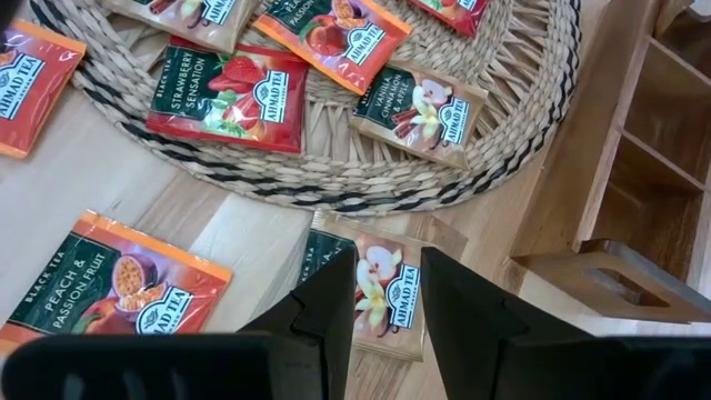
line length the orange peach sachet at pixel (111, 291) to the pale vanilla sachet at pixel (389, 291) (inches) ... 5
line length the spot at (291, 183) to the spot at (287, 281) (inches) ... 2
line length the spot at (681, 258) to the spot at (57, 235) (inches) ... 13
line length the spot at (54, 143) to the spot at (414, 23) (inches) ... 8
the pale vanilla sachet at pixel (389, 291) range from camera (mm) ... 194
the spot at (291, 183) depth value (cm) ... 19
